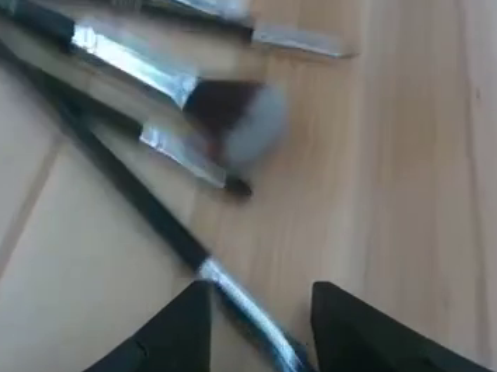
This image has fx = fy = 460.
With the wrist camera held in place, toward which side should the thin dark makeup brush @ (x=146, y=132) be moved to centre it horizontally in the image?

Right.

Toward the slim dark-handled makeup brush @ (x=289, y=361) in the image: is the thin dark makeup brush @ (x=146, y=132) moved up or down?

Down.

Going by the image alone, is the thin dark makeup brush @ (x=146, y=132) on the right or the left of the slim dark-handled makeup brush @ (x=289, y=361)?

Left.

